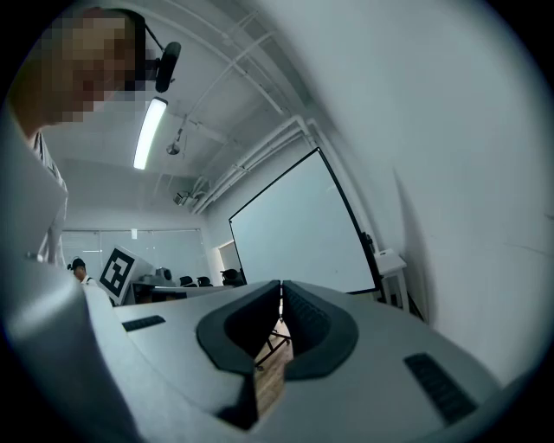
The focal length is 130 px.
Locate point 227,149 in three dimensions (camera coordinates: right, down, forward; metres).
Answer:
(-1.191, -1.565, 2.633)

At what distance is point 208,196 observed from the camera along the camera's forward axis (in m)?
2.816

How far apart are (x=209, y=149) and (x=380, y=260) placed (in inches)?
141.60

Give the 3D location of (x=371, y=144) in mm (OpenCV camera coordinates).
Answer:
(696, -566, 794)

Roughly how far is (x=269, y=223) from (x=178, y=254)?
2.964 metres

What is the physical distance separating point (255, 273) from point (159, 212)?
3.175 meters

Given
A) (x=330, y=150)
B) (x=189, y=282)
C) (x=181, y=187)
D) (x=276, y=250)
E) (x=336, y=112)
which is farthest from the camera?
(x=181, y=187)

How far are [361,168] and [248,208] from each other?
4.777 feet

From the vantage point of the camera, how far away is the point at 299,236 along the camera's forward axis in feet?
2.798

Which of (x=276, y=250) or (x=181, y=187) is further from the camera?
(x=181, y=187)

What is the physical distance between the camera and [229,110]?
1.869m

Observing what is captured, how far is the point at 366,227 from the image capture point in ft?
4.506

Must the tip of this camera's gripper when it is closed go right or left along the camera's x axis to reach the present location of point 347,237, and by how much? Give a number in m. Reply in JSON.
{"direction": "right", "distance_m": 0.370}

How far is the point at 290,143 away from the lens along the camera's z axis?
210.0cm

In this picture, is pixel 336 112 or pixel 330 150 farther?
pixel 330 150

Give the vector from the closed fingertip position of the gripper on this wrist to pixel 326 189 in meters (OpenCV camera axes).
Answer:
(0.277, -0.224, 0.617)

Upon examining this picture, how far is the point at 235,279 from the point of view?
1639mm

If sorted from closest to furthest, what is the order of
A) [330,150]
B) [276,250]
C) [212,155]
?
1. [276,250]
2. [330,150]
3. [212,155]

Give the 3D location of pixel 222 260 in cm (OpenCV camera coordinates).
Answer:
(-157.8, 113.1, 330.0)

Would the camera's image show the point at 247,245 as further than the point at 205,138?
No

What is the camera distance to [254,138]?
2409 mm

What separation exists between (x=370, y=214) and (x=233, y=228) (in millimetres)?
1615

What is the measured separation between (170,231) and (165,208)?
616 mm

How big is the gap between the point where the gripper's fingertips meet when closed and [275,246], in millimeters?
894

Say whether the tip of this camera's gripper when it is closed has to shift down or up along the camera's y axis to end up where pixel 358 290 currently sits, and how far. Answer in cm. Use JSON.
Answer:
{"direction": "down", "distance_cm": 34.6}

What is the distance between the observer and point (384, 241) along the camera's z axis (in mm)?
1287

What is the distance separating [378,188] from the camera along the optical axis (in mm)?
1185
